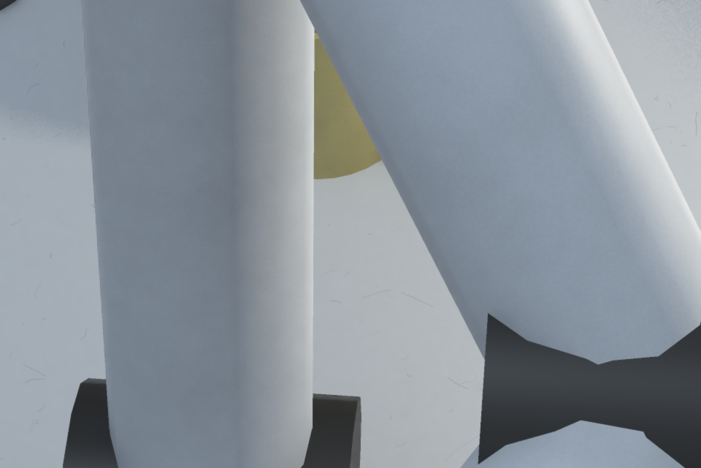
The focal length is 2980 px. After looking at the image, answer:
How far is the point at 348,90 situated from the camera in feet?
2.53

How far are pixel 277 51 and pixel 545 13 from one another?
111mm

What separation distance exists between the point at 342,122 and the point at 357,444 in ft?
0.67

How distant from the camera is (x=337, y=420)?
981 mm

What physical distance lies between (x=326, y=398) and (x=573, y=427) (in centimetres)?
24.7

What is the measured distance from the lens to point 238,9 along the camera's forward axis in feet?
2.67

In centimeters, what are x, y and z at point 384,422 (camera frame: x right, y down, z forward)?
(1.3, 7.2, 114.0)

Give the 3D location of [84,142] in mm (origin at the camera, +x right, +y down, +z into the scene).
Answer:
(-109, -38, 1219)

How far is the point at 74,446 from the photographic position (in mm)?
972

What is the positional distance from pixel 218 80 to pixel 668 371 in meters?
0.16

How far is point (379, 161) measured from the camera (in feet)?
3.98

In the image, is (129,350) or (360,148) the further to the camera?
(360,148)

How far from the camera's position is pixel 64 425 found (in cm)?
114.0

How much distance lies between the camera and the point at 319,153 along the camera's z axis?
119.4cm

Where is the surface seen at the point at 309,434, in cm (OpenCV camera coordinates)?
(-1.3, 6.5, 97.2)

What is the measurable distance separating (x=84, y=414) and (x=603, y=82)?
285 mm

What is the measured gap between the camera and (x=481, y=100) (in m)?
0.74

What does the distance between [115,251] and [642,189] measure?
0.642ft

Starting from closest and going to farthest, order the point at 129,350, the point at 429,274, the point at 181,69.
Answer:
1. the point at 181,69
2. the point at 129,350
3. the point at 429,274

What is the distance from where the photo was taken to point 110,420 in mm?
966

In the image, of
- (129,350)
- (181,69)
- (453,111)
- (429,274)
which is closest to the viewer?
(453,111)

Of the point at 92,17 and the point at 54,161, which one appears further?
the point at 54,161
